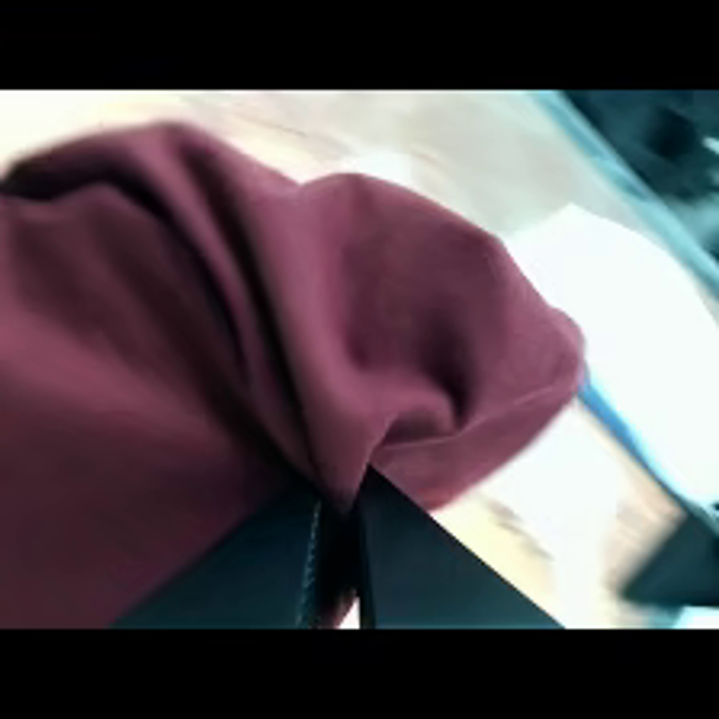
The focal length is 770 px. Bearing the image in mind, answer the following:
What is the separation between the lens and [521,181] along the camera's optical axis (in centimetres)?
97.1

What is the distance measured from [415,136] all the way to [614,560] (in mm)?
526

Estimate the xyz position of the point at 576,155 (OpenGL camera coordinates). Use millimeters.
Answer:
(332, 298, -1061)

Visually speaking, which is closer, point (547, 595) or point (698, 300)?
point (547, 595)

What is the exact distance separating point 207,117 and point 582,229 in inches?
18.08

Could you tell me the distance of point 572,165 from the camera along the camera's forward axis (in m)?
1.05

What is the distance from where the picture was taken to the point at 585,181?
103.6cm

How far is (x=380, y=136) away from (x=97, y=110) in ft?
1.07

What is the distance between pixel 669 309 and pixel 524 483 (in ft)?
1.13

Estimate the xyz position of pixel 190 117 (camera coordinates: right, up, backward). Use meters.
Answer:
(-0.144, 0.256, -0.772)

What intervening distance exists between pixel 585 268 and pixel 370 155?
27.9cm

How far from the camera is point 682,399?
85.1 centimetres

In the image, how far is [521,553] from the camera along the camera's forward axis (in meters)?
0.71

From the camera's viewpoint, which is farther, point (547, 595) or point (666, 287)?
point (666, 287)

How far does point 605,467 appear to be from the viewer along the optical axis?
80.8 centimetres

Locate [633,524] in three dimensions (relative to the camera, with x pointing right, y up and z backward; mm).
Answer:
(305, -156, -788)

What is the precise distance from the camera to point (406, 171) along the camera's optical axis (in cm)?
87.9

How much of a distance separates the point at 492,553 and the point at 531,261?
339 mm

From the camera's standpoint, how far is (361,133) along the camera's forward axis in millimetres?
881

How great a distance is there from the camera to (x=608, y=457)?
2.681ft
